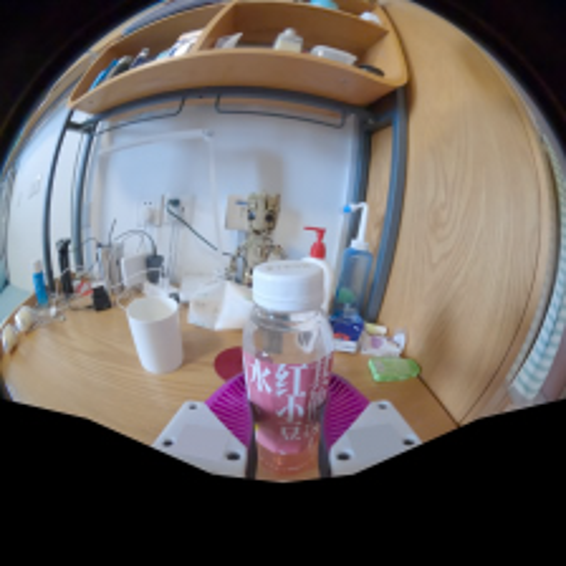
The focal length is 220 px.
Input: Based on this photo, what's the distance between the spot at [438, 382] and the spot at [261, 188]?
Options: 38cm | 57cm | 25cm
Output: 57cm
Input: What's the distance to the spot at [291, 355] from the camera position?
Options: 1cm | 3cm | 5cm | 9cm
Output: 9cm
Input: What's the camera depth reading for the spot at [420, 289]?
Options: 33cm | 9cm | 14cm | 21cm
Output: 33cm
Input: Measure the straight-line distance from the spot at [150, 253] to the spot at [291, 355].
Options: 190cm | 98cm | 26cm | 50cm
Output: 50cm
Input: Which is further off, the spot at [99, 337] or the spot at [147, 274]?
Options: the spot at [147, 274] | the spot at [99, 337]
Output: the spot at [147, 274]
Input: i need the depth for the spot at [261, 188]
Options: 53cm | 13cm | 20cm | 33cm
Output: 53cm
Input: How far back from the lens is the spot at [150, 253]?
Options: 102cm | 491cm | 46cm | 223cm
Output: 46cm
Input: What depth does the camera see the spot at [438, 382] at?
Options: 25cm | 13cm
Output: 25cm
